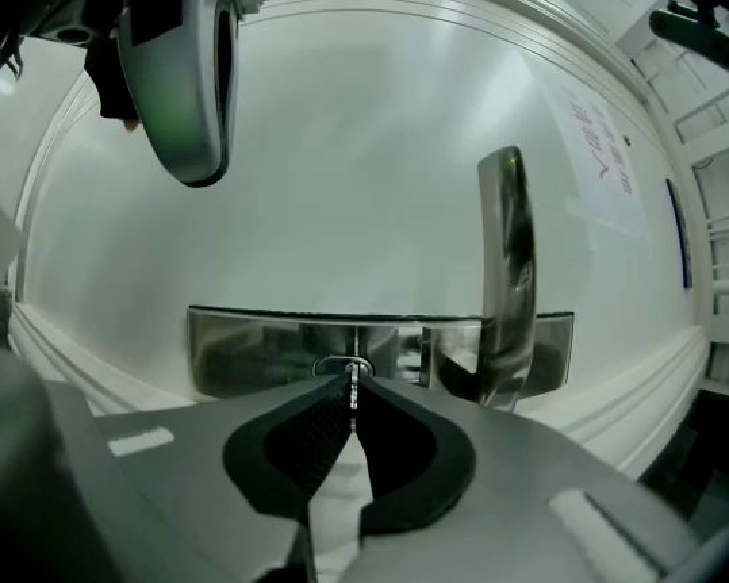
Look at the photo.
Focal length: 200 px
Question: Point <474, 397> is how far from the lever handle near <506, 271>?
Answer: 0.072 meters

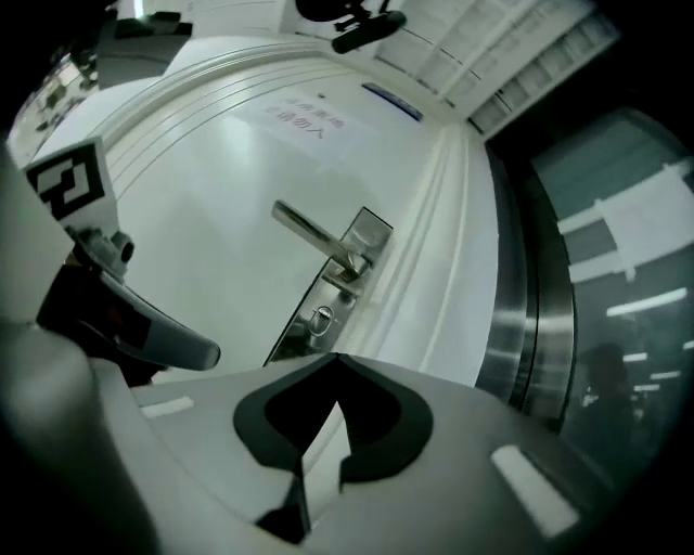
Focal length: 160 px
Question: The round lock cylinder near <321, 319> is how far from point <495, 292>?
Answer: 0.427 meters

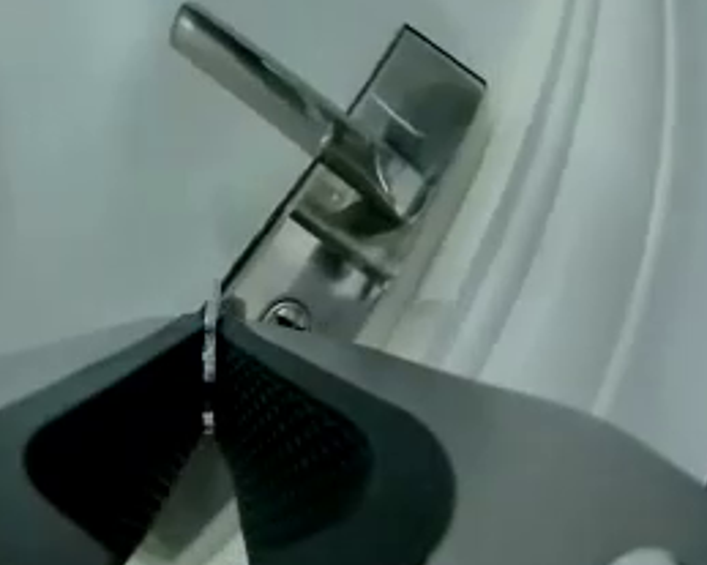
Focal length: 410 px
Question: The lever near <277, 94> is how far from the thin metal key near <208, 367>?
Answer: 0.108 meters

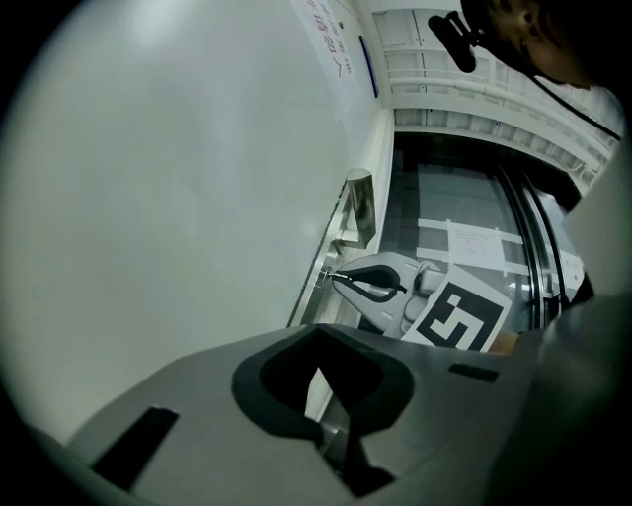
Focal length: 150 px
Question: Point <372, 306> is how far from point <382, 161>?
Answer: 0.486 meters

